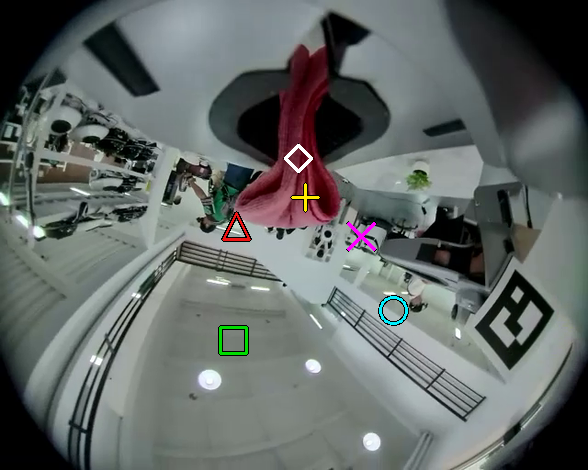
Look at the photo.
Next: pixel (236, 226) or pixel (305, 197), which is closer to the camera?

pixel (305, 197)

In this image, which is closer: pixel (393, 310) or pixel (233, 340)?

pixel (393, 310)

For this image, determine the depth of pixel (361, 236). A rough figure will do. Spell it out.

four hundred twenty-nine centimetres

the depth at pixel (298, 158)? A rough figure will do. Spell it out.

eight centimetres

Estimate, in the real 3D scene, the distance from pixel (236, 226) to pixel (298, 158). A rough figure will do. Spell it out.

five hundred thirty-six centimetres

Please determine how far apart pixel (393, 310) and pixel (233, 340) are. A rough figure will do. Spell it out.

five hundred twenty-seven centimetres

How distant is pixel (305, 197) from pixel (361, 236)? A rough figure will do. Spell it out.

four hundred seventy-four centimetres

